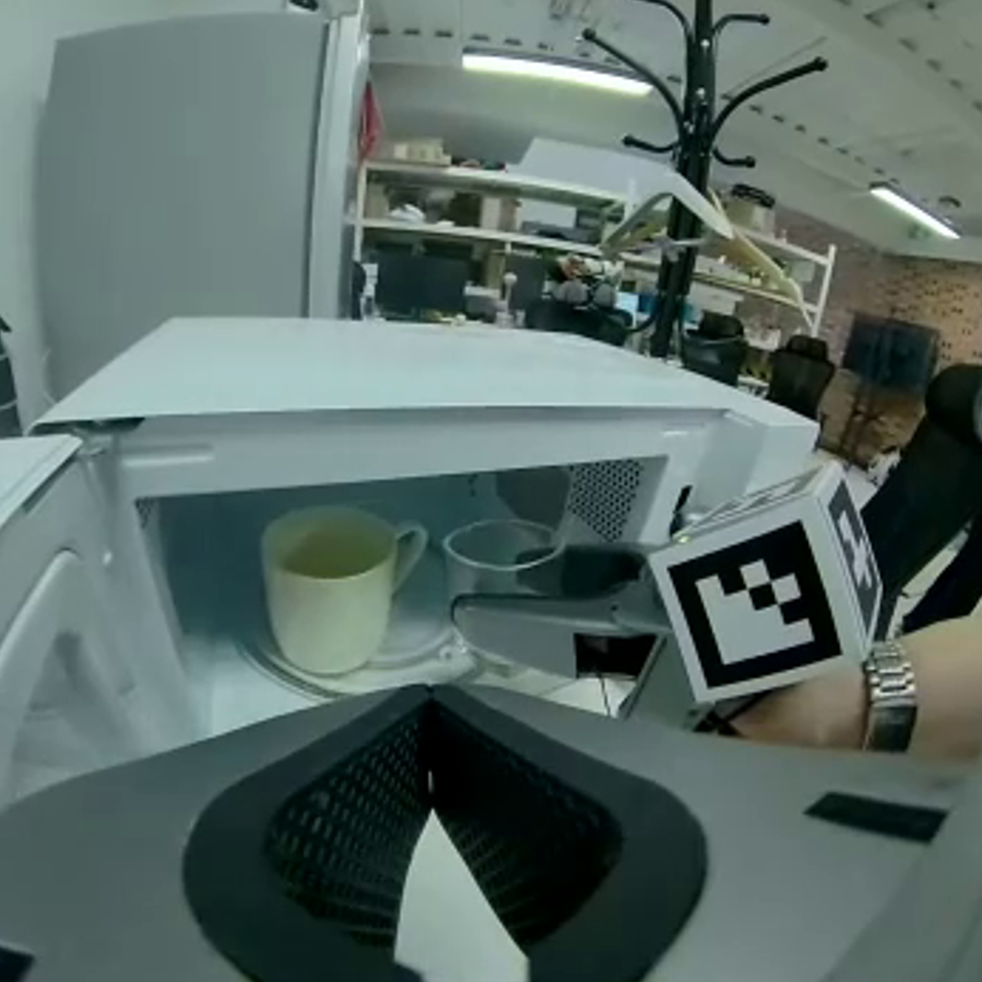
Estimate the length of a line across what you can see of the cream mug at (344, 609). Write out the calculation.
Actual size ~ 11.1 cm
Edges: (344, 509), (344, 671)
Size in the image = 671 - 509 = 162 px
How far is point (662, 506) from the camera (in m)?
0.262
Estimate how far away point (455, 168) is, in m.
2.762
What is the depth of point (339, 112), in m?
0.544
